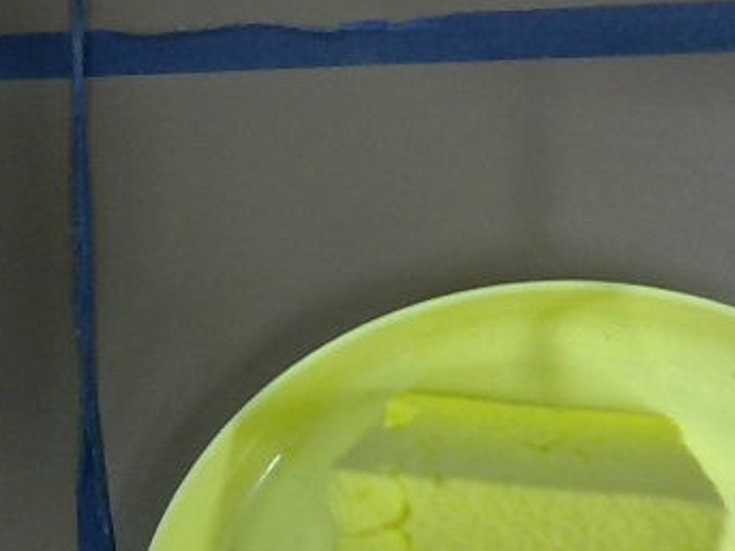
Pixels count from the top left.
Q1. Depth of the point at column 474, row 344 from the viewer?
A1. Approximately 8.2 inches.

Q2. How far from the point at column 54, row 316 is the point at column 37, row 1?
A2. I get 2.8 inches.

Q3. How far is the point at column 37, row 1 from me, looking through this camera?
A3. Somewhere near 8.9 inches.

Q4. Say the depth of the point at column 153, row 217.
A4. About 8.9 inches.

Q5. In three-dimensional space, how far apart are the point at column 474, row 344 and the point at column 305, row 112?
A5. About 2.5 inches.

